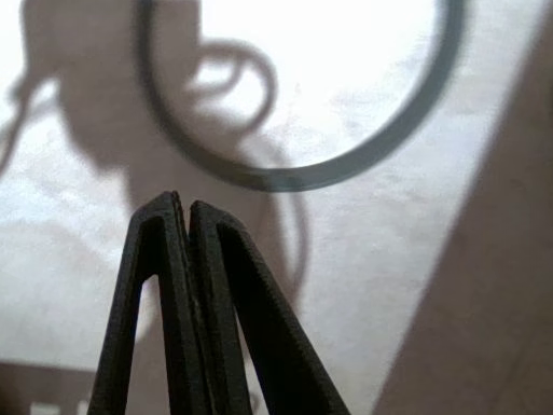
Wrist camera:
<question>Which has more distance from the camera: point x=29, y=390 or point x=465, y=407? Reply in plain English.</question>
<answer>Point x=465, y=407, it's more distant.</answer>
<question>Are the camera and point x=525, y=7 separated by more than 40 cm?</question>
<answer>yes</answer>
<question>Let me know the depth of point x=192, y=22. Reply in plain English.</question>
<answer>I'd say 54 cm.</answer>
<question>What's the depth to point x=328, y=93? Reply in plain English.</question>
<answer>It's 59 cm away.</answer>
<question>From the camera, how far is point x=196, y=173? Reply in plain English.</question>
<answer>Around 59 cm.</answer>
